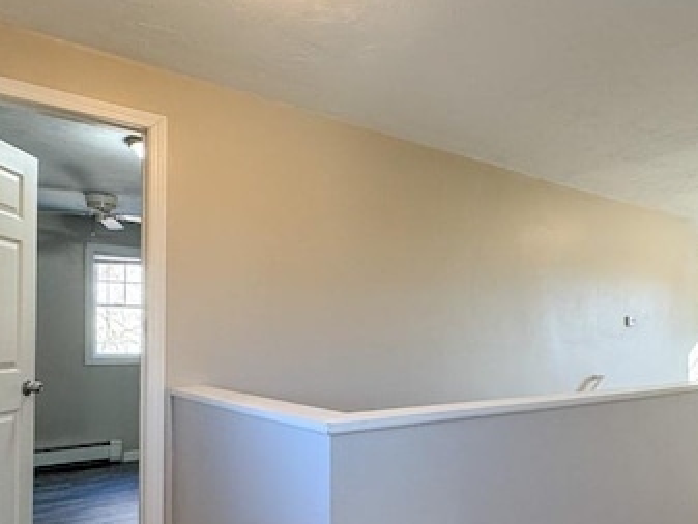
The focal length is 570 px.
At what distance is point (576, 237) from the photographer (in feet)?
13.6

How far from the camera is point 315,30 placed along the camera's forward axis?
7.34 feet

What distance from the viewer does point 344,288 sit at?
297cm

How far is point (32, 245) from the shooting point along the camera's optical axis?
302 cm

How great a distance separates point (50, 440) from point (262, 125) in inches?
153

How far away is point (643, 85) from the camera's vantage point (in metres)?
2.48

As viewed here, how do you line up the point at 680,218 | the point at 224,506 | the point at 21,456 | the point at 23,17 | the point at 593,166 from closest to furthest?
the point at 224,506 → the point at 23,17 → the point at 21,456 → the point at 593,166 → the point at 680,218

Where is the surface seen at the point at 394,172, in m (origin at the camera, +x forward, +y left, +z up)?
(3.27, -0.28, 0.48)

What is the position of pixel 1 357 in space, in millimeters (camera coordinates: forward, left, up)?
(2725, 1470, -444)

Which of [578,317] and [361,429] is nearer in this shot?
[361,429]

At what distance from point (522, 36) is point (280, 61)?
969 millimetres

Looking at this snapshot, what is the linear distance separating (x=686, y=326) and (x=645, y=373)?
2.71ft

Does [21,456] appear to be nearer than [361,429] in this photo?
No

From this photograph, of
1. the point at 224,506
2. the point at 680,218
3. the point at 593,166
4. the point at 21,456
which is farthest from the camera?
the point at 680,218

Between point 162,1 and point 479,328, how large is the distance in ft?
7.66

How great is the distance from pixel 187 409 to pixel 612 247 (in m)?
3.51

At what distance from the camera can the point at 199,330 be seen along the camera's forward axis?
2547 millimetres

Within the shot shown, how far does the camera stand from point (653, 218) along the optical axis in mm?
4722

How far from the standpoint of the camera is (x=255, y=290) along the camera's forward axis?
8.90 feet

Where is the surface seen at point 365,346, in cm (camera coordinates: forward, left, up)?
(300, -11, -46)

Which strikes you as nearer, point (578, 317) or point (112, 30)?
point (112, 30)

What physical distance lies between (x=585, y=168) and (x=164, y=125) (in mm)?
2563

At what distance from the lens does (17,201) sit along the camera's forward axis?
2.95 m
